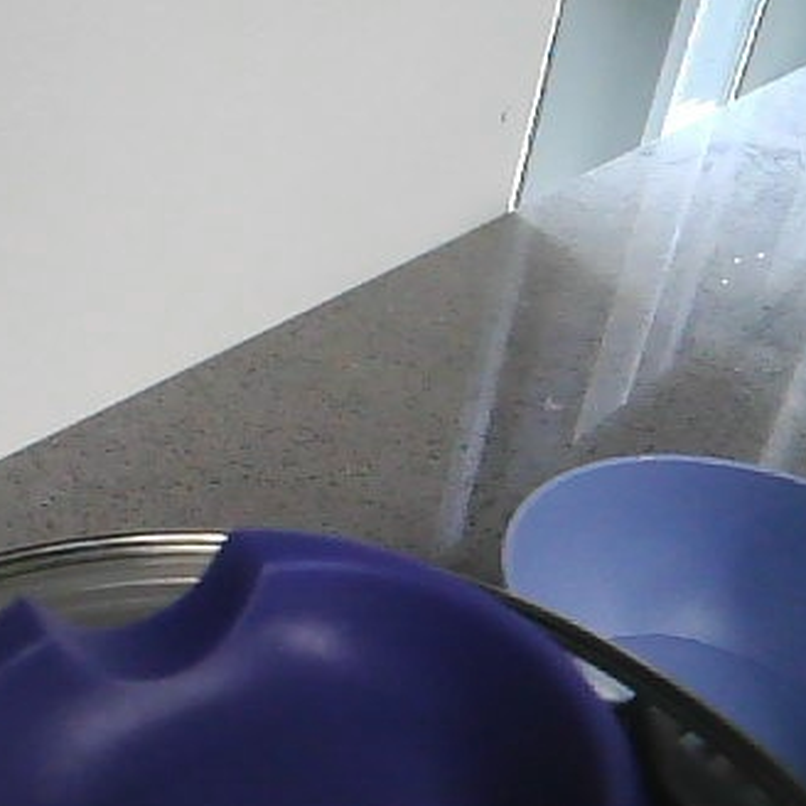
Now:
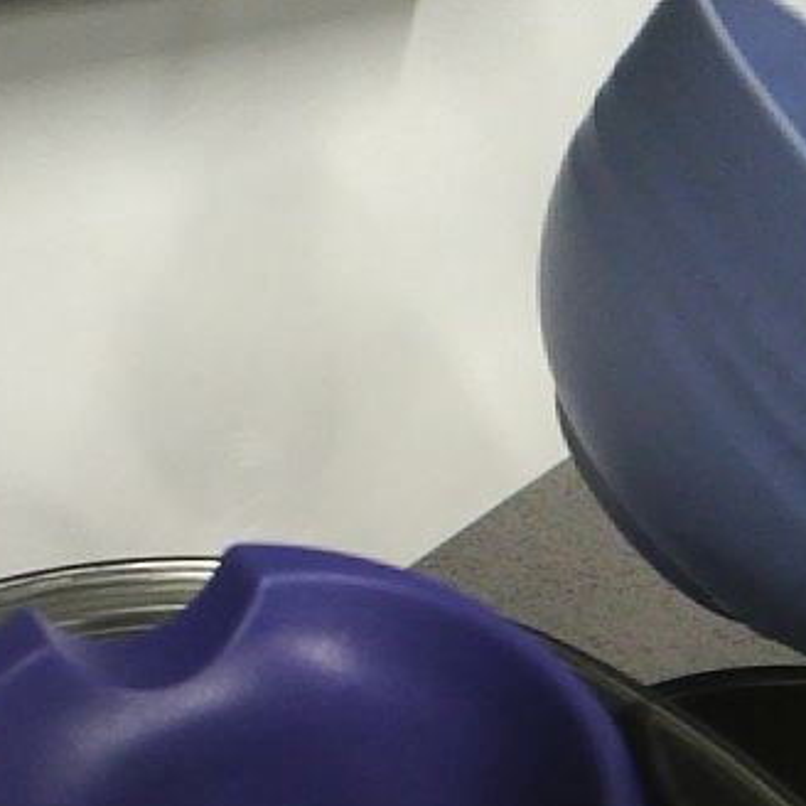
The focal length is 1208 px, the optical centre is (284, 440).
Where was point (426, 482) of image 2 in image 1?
[49, 339]
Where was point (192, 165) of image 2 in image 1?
out of view
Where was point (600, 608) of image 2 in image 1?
[245, 502]
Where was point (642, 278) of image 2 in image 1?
out of view
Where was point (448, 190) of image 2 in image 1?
out of view
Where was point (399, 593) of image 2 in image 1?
moved
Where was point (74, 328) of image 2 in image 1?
out of view
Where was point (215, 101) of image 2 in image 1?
out of view
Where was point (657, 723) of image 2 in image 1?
on the gripper
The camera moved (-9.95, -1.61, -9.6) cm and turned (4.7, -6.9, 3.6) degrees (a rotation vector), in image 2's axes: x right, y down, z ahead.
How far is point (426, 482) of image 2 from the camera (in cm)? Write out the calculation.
In image 1: (49, 339)
Lens distortion: small
With the camera's turn undone = (49, 339) rotated by (-4.7, 6.9, -3.6) degrees = (195, 449)
Shift in x = 195 - 426 = -231 px
Pixels from centre = 195 - 284 = -89 px
Depth = (focal length * move right - pixels from centre * move ahead) / shift = (1208 * (-9.95) - (-89) * (-9.6)) / (-231) = (-12019.6 - 854.4) / (-231) = -12874 / (-231) = 55.7 cm
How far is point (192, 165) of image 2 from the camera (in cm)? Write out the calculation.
In image 1: out of view, so can't triangulate
Depth ≈ 38.0 cm
